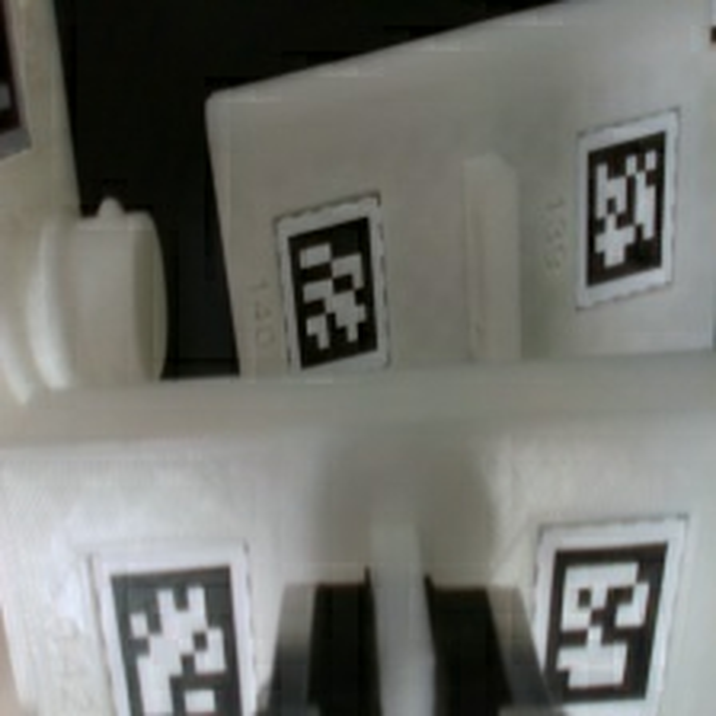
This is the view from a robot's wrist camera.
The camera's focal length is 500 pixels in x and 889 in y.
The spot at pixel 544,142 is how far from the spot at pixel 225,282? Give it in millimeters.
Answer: About 84 millimeters.
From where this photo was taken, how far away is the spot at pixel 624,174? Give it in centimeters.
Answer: About 12.5 centimeters.
